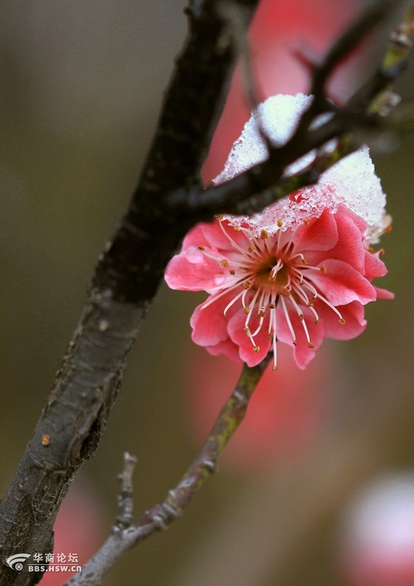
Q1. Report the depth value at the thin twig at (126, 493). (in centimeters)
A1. 11.8 centimeters

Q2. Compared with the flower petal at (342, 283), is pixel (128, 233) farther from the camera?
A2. nope

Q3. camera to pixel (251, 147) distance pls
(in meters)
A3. 0.103 meters

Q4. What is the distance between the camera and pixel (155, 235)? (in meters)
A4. 0.081 meters

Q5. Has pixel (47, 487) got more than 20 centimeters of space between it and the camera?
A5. nope

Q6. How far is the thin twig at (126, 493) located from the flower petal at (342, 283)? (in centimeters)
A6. 4.4 centimeters

